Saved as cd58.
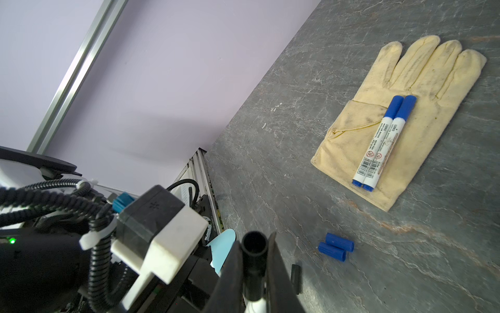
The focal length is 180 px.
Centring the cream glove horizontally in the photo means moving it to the left.
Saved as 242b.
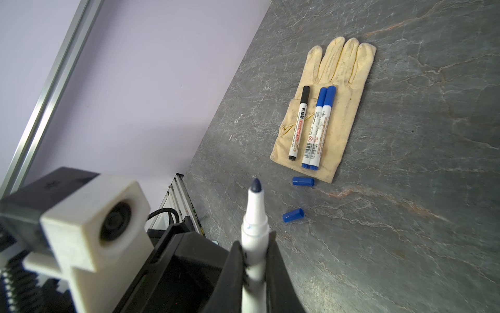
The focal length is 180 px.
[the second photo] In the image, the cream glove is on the right.
